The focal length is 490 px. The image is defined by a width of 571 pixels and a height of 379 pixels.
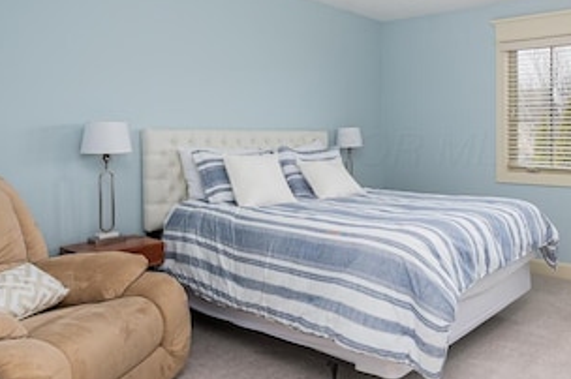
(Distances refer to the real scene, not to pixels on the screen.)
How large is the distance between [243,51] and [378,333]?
2.86 m

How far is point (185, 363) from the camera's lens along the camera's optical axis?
276 cm

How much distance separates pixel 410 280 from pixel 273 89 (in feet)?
9.10

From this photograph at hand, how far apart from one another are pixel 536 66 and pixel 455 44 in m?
0.88

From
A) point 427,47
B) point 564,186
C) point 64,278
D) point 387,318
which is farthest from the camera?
point 427,47

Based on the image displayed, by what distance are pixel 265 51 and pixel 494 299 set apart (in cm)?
286

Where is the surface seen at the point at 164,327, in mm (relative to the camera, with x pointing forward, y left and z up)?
(2577, 519, -636)

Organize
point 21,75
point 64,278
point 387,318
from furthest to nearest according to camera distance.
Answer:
point 21,75 → point 64,278 → point 387,318

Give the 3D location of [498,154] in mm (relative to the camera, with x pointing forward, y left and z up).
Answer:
(4345, -2055, 327)

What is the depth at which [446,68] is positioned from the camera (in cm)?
471

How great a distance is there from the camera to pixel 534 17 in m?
3.91

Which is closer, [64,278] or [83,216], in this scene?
[64,278]

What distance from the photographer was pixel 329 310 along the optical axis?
241 cm

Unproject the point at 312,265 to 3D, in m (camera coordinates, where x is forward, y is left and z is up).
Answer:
(2.53, -0.16, -0.38)

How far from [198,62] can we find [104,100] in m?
0.77

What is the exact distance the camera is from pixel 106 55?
3583mm

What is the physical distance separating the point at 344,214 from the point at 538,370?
56.3 inches

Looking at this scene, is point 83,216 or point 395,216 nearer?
point 395,216

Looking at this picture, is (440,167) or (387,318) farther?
(440,167)

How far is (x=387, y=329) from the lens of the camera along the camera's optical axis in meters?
2.20

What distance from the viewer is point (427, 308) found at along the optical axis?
2.17 metres

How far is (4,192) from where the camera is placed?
2895 mm

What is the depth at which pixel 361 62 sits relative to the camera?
5216mm
